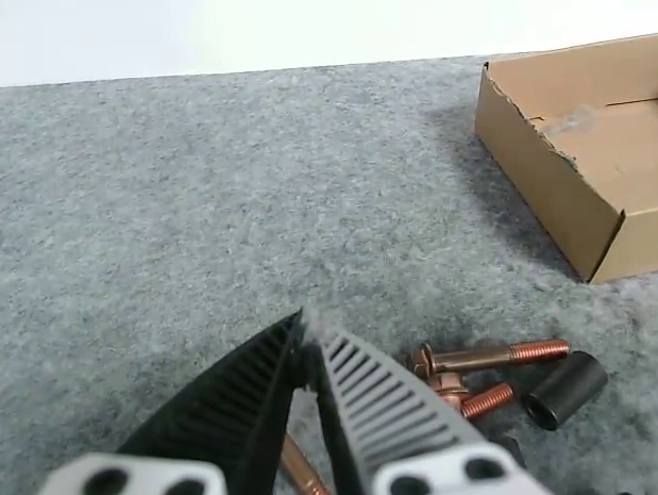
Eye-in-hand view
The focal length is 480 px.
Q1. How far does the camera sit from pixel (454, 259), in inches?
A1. 11 in

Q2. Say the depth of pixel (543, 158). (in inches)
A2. 10 in

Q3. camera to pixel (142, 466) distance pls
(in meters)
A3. 0.08 m

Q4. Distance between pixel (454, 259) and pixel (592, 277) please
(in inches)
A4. 3 in

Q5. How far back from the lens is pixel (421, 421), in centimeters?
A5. 9 cm

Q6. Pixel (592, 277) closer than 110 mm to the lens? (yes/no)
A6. no

